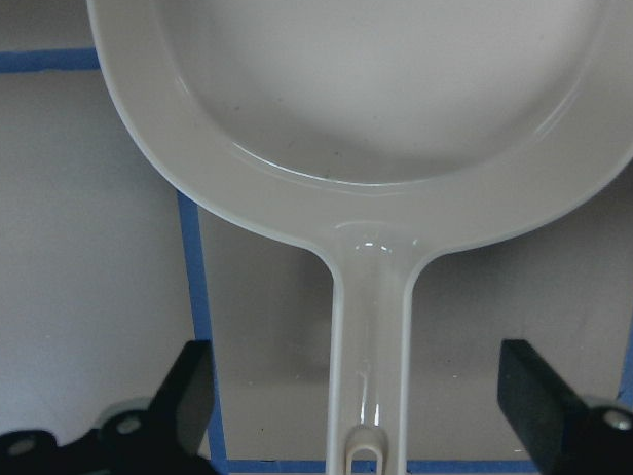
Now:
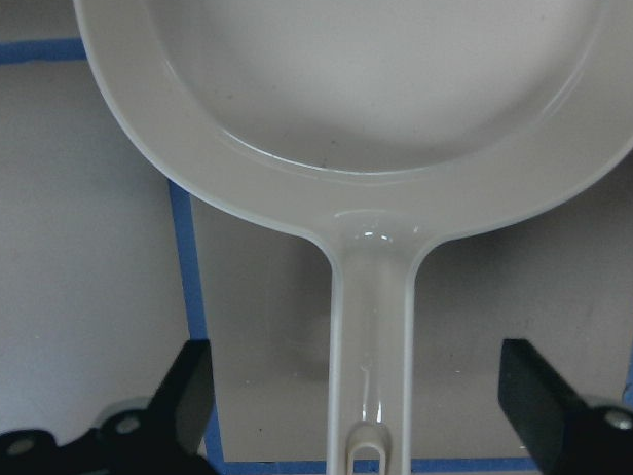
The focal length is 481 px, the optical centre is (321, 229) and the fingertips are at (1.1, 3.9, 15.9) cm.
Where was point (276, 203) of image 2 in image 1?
[281, 213]
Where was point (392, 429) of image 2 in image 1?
[388, 432]
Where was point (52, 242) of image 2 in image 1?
[63, 245]
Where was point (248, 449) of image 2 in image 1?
[249, 448]
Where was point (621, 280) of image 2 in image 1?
[615, 290]
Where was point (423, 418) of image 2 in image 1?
[420, 421]
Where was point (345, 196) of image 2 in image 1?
[347, 208]
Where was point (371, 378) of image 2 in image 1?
[369, 383]
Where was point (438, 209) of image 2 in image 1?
[437, 221]
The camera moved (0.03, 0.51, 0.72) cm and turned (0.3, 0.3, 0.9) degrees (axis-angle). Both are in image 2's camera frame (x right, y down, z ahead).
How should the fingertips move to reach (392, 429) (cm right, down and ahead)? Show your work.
In image 1: (388, 432)
Lens distortion: small
Corrected for the turn = (388, 432) rotated by (-0.3, -0.3, -0.9) degrees = (389, 434)
Shift in y = 434 - 429 = 5 px, too small to triangulate
Estimated depth: about 19.9 cm
Right of the camera = (x - centre x) * depth / focal length = (392 - 321) * 19.9 / 481 = 2.9 cm
Down from the camera = (y - centre y) * depth / focal length = (429 - 229) * 19.9 / 481 = 8.3 cm
Offset = (right, down, depth) - fingertips = (2.9, 8.3, 19.9) - (1.1, 3.9, 15.9) = (1.8, 4.4, 4.0) cm
Would the fingertips close on that exact spot? no
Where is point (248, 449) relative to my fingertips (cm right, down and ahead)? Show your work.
In image 1: (249, 448)
Lens distortion: small
Corrected for the turn = (249, 448) rotated by (-0.3, -0.3, -0.9) degrees = (250, 452)
Shift in y = 452 - 449 = 3 px, too small to triangulate
Estimated depth: about 28.2 cm
Right of the camera = (x - centre x) * depth / focal length = (248 - 321) * 28.2 / 481 = -4.3 cm
Down from the camera = (y - centre y) * depth / focal length = (449 - 229) * 28.2 / 481 = 12.9 cm
Offset = (right, down, depth) - fingertips = (-4.3, 12.9, 28.2) - (1.1, 3.9, 15.9) = (-5.4, 9.0, 12.3) cm
Would the fingertips close on that exact spot? no
